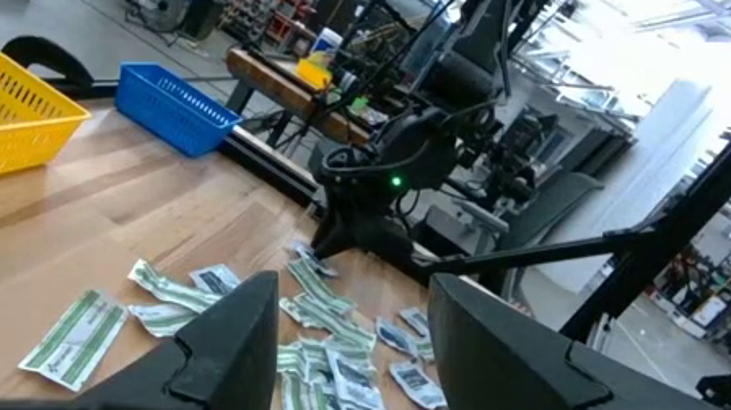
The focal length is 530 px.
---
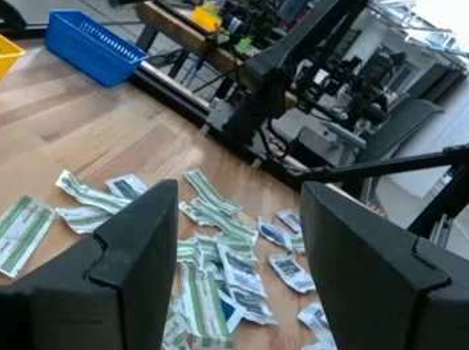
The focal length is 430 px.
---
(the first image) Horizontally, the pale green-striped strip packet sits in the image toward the left.
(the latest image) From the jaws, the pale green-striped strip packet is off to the left as seen in the photo.
